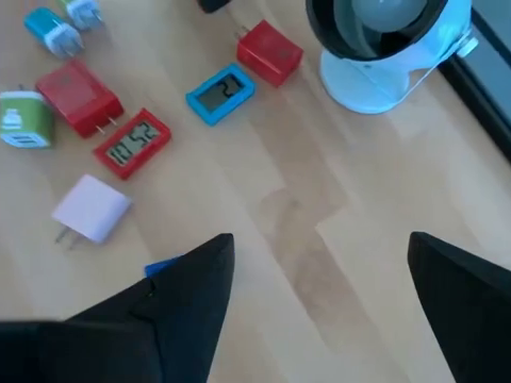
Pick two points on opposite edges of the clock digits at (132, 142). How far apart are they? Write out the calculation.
Physical size: about 4.5 cm
Endpoints: (114, 159), (152, 126)
Apparent size = sqrt((152 - 114)^2 + (159 - 126)^2) = 50 px
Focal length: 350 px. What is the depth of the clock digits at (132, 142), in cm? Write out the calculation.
Distance from the camera = focal length * physical size / apparent size = 350 * 4.5 / 50 = 31.5 cm
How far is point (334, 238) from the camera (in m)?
0.335
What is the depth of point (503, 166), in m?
0.394
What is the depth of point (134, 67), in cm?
35.2
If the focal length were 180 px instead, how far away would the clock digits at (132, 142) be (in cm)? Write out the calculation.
Distance from the camera = focal length * physical size / apparent size = 180 * 4.5 / 50 = 16.2 cm
